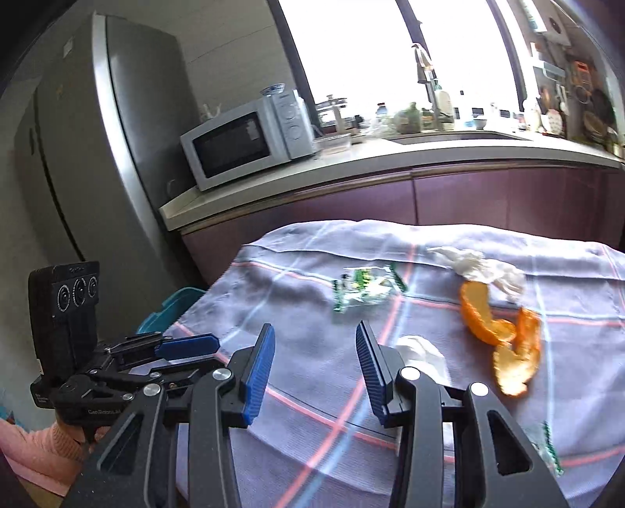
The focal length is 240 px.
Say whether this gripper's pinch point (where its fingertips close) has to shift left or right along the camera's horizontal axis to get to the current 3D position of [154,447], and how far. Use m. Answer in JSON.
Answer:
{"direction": "left", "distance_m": 0.045}

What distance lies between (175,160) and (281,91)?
1.572 ft

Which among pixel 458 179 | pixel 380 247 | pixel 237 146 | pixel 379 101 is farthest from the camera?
pixel 379 101

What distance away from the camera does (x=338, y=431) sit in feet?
0.50

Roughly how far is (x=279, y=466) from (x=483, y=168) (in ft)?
2.52

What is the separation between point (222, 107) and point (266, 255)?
90.3cm

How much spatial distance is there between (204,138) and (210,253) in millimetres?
423

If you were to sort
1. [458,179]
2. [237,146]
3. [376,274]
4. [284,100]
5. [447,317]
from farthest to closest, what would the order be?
[237,146] → [284,100] → [458,179] → [376,274] → [447,317]

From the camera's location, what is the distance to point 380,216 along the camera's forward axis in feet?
2.06

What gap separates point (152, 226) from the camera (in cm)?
62.1

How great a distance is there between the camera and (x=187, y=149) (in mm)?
718

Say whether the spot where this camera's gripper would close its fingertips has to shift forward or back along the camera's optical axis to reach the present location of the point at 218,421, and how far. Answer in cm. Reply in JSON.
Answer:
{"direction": "back", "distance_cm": 7.5}

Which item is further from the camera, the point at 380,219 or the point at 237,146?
the point at 237,146

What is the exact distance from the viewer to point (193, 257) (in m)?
0.74

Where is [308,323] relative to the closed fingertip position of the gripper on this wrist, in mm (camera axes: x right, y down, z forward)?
(-8, 21, 128)

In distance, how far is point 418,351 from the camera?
6.70 inches

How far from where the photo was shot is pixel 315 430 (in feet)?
0.52

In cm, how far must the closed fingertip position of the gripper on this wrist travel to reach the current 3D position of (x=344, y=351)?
9.8

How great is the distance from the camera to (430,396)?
0.207 ft

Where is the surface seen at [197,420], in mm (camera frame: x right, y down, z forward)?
(-34, 43, 53)

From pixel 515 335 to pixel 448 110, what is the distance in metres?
1.15

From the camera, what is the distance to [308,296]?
290 mm

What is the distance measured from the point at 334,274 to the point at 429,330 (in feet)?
0.48

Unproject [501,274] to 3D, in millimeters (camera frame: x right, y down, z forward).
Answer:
(178, 4, 177)

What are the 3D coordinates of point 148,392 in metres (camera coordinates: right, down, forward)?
(-0.058, 0.043, 0.061)

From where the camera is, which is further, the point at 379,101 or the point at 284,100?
the point at 379,101

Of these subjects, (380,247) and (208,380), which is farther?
(380,247)
